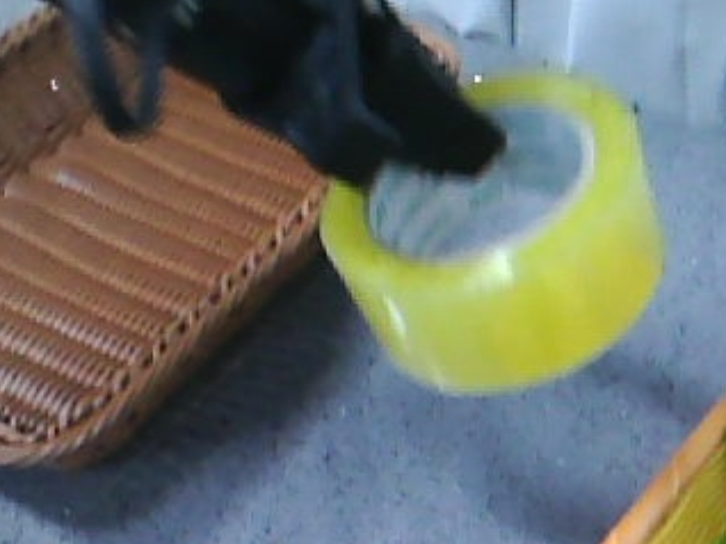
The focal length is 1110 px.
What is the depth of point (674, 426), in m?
0.537
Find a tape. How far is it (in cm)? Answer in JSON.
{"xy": [498, 280], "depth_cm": 32.0}
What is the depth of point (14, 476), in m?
0.519
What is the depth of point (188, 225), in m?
0.611
